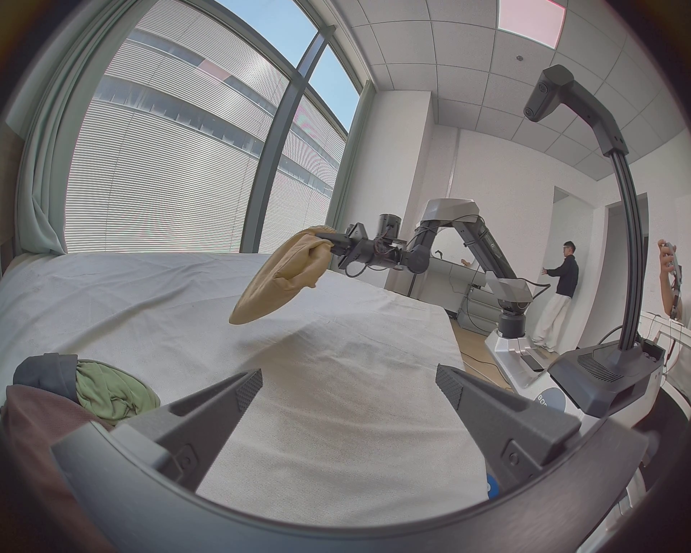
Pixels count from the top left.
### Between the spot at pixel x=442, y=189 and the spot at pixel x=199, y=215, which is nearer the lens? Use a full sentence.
Out of the spot at pixel x=199, y=215 and the spot at pixel x=442, y=189, closest to the camera is the spot at pixel x=199, y=215.

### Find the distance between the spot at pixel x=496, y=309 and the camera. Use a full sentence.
Measured from the camera, the spot at pixel x=496, y=309 is 2.0 meters away.

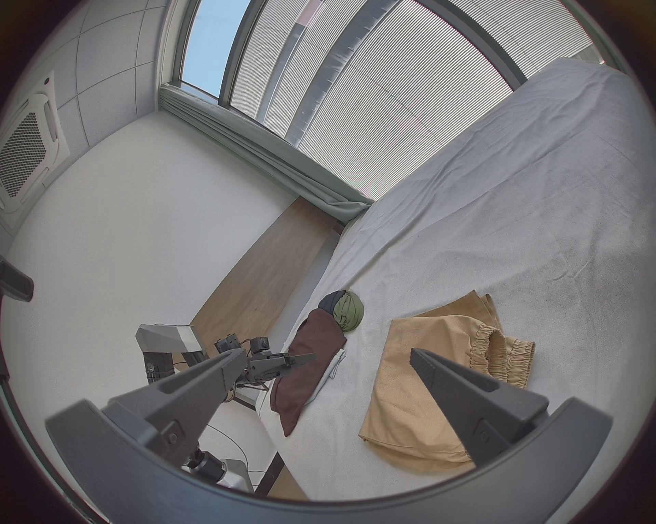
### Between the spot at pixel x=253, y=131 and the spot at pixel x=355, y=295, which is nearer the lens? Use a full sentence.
Out of the spot at pixel x=355, y=295 and the spot at pixel x=253, y=131, closest to the camera is the spot at pixel x=355, y=295.

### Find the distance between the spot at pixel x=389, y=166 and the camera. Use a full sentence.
Measured from the camera, the spot at pixel x=389, y=166 is 1.1 meters away.

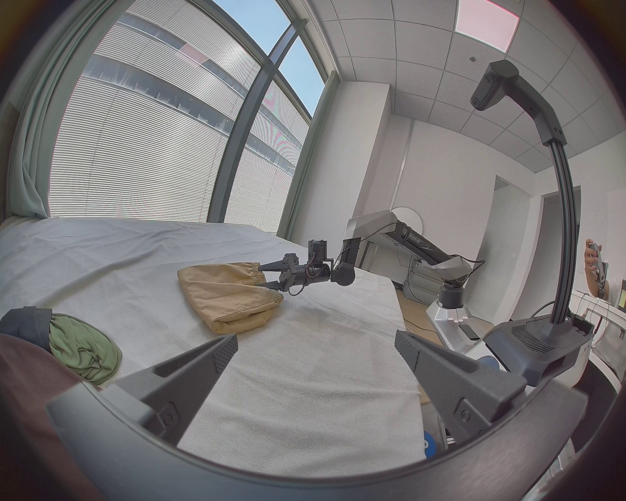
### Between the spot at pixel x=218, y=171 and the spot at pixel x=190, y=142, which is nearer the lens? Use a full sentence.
Out of the spot at pixel x=190, y=142 and the spot at pixel x=218, y=171, closest to the camera is the spot at pixel x=190, y=142.

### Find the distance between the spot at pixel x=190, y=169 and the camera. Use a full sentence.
Measured from the camera, the spot at pixel x=190, y=169 is 1.0 meters away.

